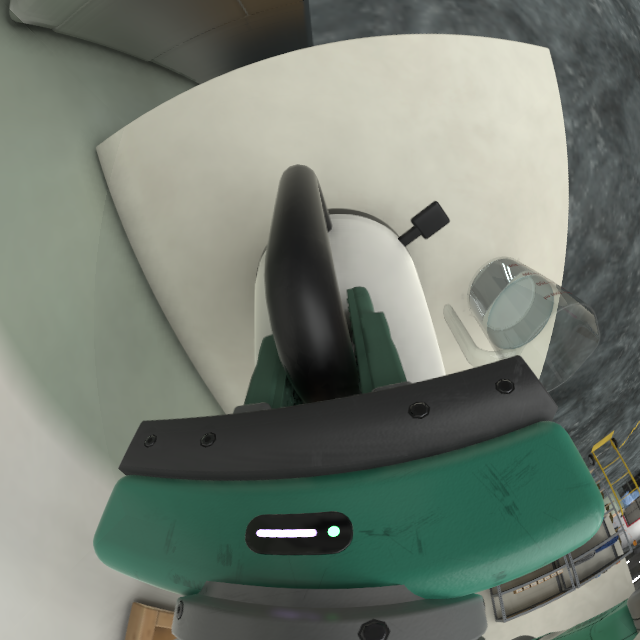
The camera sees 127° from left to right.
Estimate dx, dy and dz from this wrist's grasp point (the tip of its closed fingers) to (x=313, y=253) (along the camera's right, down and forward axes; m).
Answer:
(-0.006, -0.015, -0.066)

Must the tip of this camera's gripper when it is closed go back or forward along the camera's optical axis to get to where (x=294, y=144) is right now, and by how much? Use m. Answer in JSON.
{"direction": "forward", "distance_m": 0.109}

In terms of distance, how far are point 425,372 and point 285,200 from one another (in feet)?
0.35

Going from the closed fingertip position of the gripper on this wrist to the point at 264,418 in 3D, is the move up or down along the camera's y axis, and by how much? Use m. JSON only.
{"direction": "down", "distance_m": 0.029}

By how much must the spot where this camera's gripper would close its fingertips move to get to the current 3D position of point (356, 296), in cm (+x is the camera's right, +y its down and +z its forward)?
(1.4, -0.6, -1.8)

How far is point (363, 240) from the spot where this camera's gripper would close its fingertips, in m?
0.08

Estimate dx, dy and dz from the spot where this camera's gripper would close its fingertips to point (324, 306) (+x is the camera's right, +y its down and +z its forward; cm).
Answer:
(-0.2, 0.1, -7.0)

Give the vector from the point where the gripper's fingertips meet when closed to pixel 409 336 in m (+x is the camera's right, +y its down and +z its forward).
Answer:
(0.046, 0.014, 0.000)

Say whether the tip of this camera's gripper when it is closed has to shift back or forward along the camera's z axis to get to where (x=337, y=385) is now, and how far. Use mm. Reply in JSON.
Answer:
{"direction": "back", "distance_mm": 63}

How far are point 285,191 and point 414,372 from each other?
0.350ft

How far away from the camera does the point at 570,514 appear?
26mm

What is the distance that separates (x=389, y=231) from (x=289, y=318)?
18.5 centimetres

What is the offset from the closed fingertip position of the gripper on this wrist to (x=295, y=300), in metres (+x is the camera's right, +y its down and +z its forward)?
(-0.011, -0.001, -0.071)

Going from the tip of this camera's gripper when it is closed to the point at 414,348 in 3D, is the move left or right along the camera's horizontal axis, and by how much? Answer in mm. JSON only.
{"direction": "right", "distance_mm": 47}

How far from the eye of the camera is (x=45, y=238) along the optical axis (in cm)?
18.4

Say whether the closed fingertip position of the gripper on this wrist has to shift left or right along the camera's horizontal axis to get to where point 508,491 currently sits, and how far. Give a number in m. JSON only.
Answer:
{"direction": "right", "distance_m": 0.027}

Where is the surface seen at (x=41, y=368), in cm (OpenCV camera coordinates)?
(-24.7, 4.3, 16.8)

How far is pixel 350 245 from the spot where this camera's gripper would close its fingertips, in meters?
0.07

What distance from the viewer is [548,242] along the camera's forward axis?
0.995 feet

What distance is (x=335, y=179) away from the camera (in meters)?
0.28
